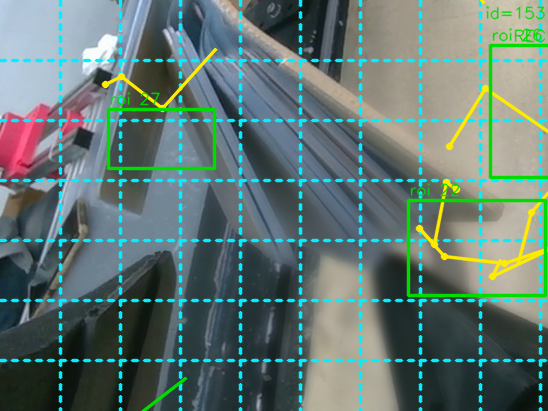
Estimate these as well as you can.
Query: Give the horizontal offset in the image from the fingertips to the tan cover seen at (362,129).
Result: About 19 millimetres to the right, I think.
